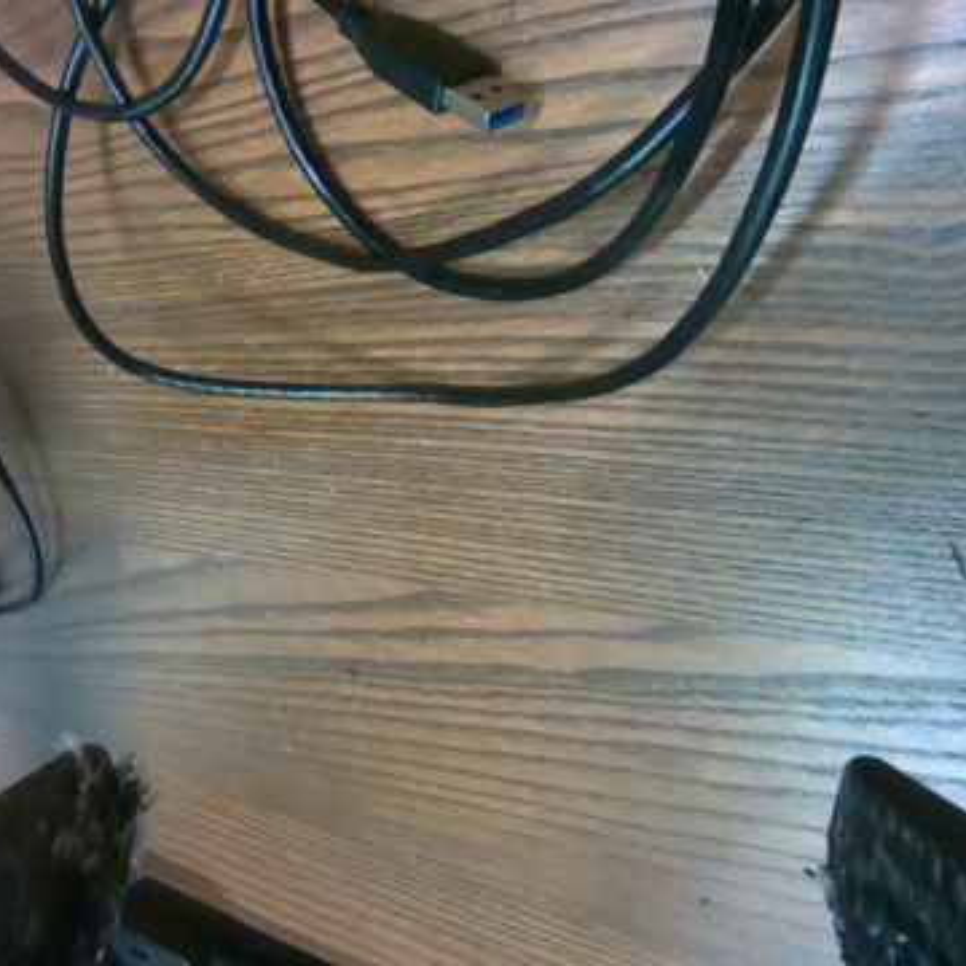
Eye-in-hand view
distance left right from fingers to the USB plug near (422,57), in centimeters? For the USB plug near (422,57): 1.6cm left.
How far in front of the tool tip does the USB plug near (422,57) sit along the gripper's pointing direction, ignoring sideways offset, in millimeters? Approximately 135mm.
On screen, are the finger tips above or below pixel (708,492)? In the photo, the finger tips are below pixel (708,492).
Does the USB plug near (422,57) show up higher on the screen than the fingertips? Yes.
